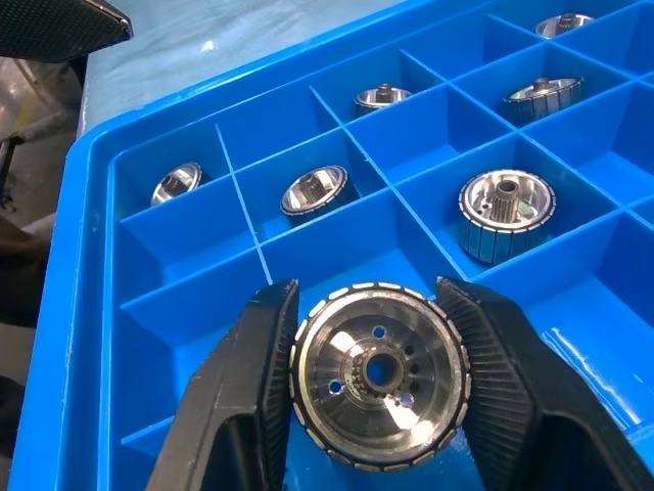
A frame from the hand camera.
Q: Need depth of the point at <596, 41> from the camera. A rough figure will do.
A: 19 cm
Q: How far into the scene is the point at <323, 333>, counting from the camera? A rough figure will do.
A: 8 cm
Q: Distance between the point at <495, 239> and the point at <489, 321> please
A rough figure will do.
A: 9 cm
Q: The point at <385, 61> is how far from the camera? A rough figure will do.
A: 21 cm
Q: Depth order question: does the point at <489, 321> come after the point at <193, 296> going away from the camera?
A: no
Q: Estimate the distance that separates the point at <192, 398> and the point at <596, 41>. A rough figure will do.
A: 23 cm
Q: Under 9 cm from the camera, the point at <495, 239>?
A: no
